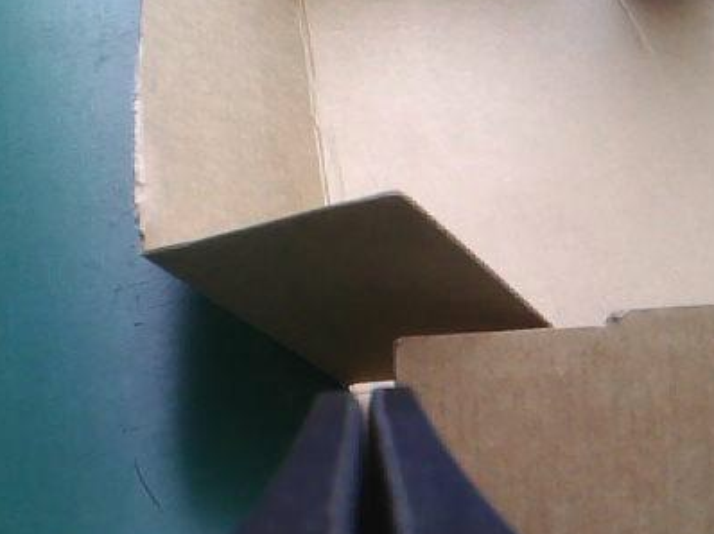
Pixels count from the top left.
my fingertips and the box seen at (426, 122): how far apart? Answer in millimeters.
308 mm
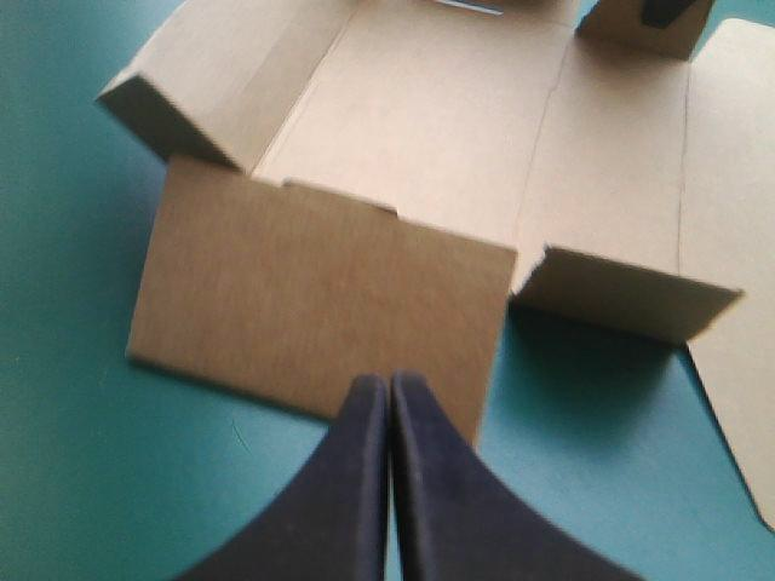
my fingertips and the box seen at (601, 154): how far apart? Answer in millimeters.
322 mm
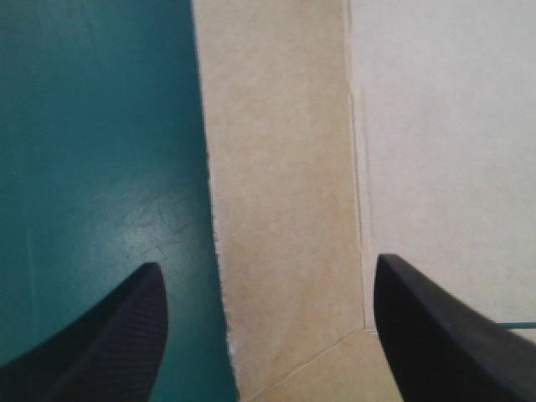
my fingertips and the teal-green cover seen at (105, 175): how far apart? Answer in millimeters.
181 mm
